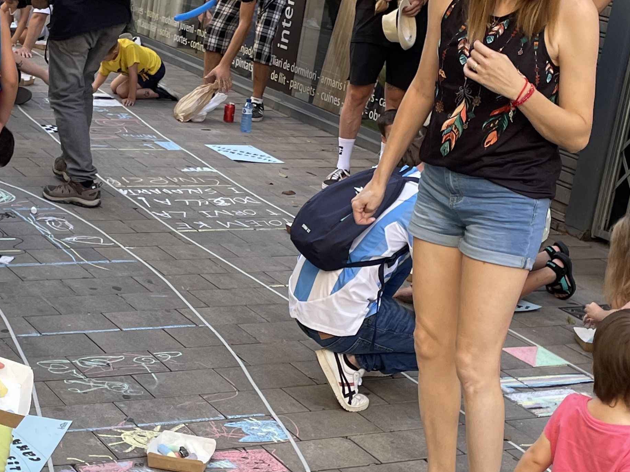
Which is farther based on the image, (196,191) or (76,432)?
(196,191)

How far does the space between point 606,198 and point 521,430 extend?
3260 millimetres

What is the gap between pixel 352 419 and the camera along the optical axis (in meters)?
5.11

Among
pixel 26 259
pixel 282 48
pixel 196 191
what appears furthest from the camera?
pixel 282 48

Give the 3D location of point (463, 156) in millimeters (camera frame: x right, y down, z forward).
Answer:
(441, -237, 3957)

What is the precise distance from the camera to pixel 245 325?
589cm

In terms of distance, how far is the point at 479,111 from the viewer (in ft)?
12.9

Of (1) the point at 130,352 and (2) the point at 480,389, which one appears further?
(1) the point at 130,352

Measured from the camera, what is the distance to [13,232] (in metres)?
6.68

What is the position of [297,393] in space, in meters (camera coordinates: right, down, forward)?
(-0.07, 0.63, 5.24)

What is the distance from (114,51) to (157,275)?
3640 millimetres

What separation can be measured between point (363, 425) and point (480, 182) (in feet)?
4.81

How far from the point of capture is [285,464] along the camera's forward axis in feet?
15.1

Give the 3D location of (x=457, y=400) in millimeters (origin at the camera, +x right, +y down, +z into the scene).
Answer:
(456, 527, 4240)

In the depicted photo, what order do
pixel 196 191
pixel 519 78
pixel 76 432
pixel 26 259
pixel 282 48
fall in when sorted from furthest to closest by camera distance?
pixel 282 48 → pixel 196 191 → pixel 26 259 → pixel 76 432 → pixel 519 78

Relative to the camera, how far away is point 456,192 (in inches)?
157

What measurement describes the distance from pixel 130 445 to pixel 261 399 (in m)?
0.74

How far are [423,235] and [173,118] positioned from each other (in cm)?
636

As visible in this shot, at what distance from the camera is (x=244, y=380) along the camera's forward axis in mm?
5254

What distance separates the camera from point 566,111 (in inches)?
152

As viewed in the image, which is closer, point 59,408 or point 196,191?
point 59,408

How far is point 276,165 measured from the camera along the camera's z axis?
30.1 feet

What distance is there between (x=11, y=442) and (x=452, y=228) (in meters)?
1.53
